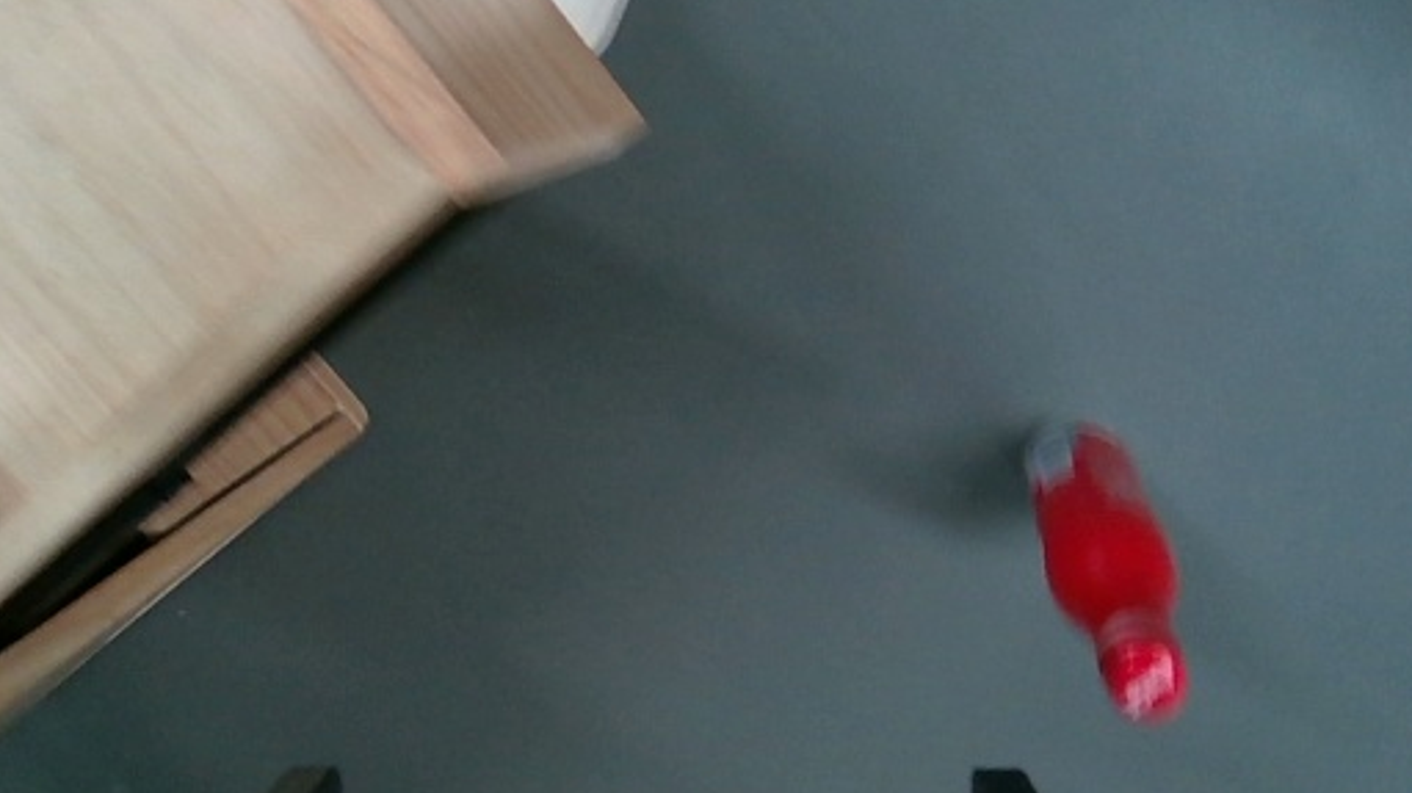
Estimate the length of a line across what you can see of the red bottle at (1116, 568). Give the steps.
Real size ~ 5.2 cm
Edges: (1053, 594), (1169, 548)
Size in the image = sqrt((1169 - 1053)**2 + (594 - 548)**2) = 125 px
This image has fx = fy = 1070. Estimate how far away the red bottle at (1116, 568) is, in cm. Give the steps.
Distance = focal length * real size / size in the image = 1070 * 5.2 / 125 = 44.5 cm
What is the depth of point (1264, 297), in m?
0.50
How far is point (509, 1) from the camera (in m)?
0.29
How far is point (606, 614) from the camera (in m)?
0.62
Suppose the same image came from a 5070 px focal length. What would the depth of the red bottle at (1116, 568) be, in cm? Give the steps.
Distance = focal length * real size / size in the image = 5070 * 5.2 / 125 = 210.9 cm
